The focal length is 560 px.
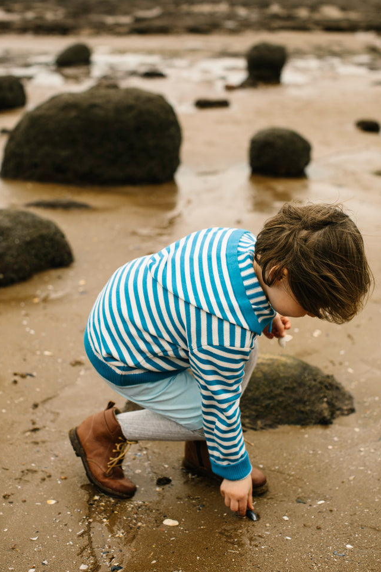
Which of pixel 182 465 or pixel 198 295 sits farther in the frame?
pixel 182 465

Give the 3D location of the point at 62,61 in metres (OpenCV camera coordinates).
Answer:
(-3.64, -6.39, 16.03)

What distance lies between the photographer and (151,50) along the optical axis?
2001cm

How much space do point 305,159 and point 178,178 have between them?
4.99ft

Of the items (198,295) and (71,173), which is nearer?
(198,295)

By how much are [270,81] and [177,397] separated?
1280 cm

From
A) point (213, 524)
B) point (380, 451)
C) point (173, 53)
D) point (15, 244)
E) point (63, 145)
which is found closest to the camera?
point (213, 524)

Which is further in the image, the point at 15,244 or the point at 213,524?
the point at 15,244

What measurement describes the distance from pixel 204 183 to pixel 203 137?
226 cm

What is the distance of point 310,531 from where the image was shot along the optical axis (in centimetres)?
204

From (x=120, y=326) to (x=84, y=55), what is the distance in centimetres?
1601

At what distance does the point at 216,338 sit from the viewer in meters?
1.76

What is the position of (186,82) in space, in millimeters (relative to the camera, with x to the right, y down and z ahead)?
(-100, -4899, 13544)

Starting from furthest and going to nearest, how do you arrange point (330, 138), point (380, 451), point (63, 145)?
point (330, 138), point (63, 145), point (380, 451)

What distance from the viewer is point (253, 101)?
11336 mm

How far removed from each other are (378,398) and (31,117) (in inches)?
198

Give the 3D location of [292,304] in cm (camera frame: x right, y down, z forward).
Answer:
(32, 6, 175)

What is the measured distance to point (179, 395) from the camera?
2112mm

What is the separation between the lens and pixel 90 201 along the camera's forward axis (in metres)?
5.74

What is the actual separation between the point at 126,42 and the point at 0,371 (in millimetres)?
21909

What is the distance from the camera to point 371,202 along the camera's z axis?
224 inches

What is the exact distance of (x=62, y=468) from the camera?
2357 mm

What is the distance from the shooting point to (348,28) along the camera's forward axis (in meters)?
26.3
